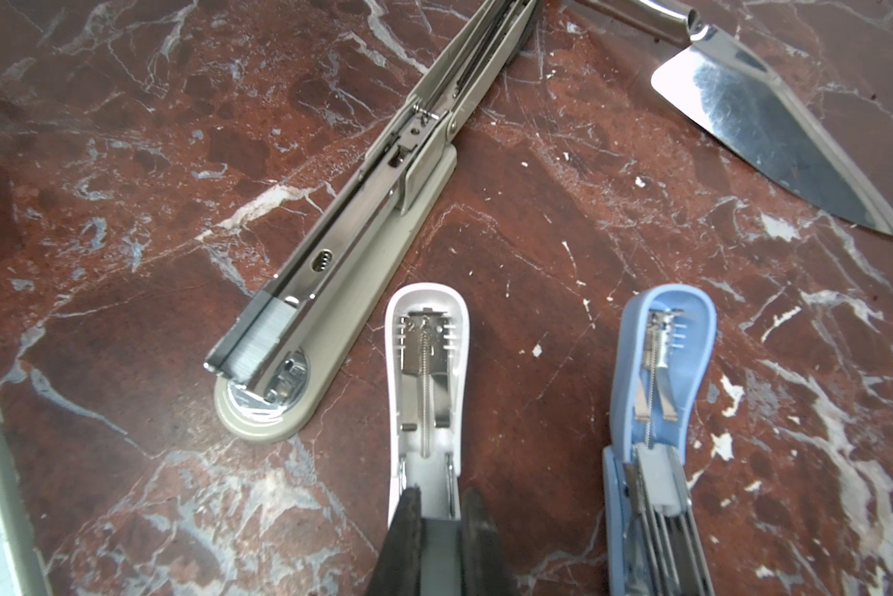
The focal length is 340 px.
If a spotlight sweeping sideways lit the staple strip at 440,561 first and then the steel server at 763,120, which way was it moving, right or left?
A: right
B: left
A

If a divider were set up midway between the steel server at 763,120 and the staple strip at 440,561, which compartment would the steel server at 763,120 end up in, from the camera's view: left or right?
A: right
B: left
A

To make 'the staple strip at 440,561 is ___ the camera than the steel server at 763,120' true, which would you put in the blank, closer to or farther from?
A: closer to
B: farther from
A

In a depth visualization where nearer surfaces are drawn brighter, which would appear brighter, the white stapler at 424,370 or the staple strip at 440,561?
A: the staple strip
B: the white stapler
A

